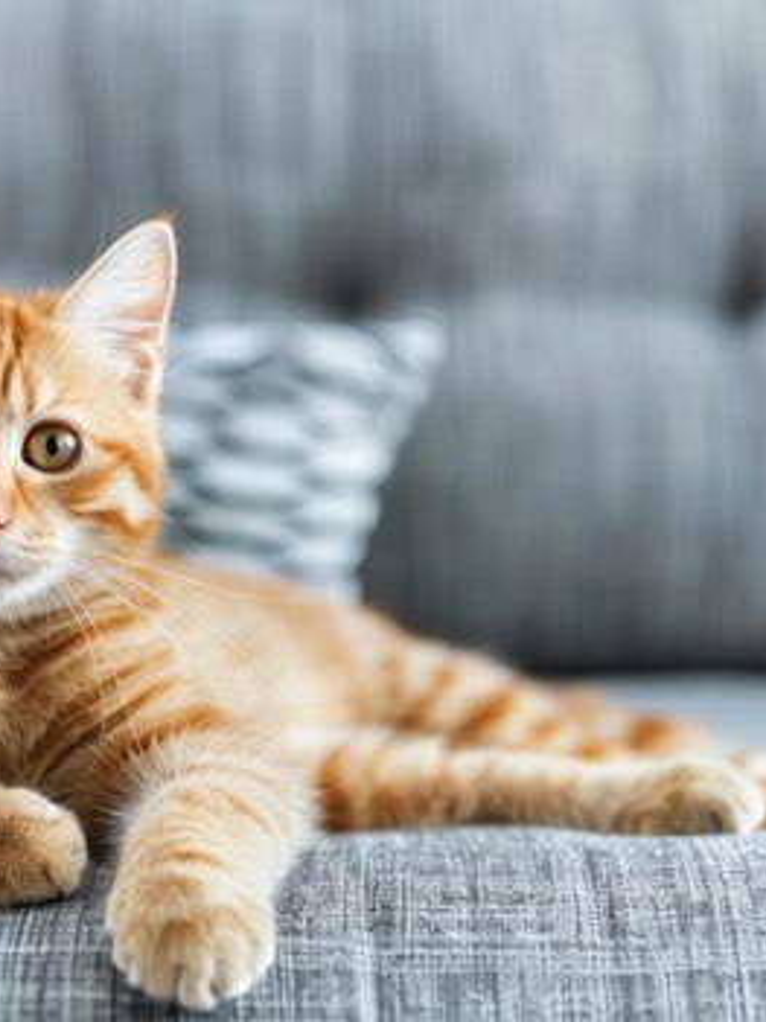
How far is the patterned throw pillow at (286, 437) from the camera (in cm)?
74.2
